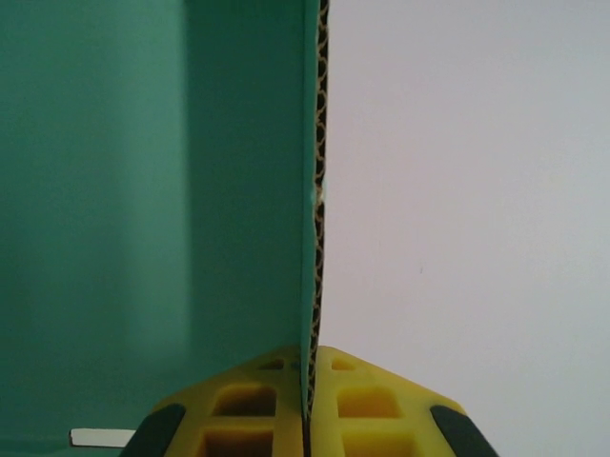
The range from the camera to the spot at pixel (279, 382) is 7 cm.
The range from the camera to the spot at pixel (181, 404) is 6 cm.
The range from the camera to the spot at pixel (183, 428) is 6 cm.
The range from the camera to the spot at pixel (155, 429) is 6 cm.
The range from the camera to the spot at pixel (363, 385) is 7 cm.
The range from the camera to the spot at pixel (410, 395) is 7 cm.
